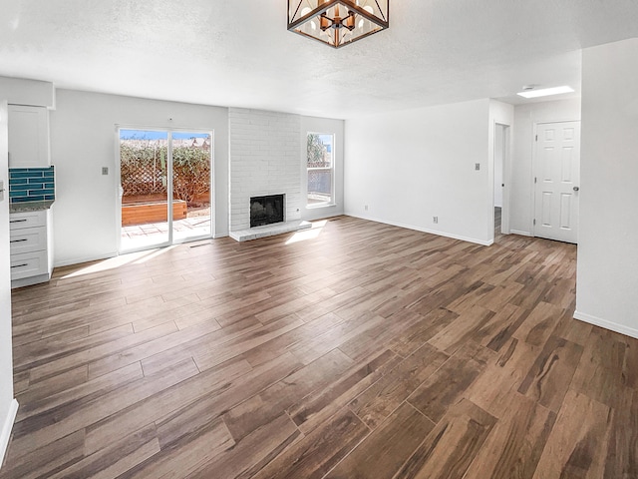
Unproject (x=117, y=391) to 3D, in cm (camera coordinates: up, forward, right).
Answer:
(-98, 214, -130)

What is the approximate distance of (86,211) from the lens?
496 cm

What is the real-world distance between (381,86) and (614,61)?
2.52 metres

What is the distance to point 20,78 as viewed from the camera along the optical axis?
3977mm

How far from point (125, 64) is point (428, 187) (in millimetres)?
5331

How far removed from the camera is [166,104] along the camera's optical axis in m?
5.55

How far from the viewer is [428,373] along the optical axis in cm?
231

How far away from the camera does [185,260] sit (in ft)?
16.5

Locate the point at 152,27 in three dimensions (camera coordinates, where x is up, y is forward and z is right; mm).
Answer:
(1644, 2580, -1296)

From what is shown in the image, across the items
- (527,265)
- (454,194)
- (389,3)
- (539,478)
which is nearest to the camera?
(539,478)

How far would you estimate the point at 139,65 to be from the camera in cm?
352

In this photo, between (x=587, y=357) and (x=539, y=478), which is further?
(x=587, y=357)

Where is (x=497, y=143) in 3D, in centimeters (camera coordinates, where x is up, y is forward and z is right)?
(240, 830, 447)

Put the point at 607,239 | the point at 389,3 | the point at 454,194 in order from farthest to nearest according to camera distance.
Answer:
1. the point at 454,194
2. the point at 607,239
3. the point at 389,3

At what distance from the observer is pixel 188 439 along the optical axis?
1758 mm

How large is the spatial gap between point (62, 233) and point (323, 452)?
500 centimetres

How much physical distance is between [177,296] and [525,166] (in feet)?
21.1

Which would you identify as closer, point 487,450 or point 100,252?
point 487,450

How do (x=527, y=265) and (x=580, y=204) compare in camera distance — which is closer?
(x=580, y=204)

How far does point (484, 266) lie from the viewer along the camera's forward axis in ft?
15.3

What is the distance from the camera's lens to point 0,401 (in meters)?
1.67

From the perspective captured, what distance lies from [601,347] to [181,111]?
634cm

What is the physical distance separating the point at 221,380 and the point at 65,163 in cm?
433
